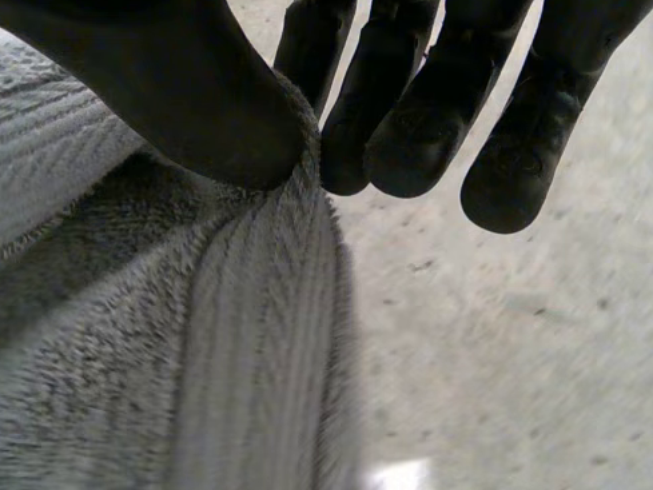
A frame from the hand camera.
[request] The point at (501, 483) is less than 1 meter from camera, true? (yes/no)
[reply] Yes
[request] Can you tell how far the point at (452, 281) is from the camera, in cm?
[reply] 57.7 centimeters, roughly.
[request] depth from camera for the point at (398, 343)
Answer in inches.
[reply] 21.8 inches or so.
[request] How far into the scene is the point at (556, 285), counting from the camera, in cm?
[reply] The camera is 55.4 centimeters from the point at (556, 285).
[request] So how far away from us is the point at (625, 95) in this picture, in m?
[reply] 0.649 meters.
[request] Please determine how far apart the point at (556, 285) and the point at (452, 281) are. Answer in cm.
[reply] It's about 10.9 centimeters.
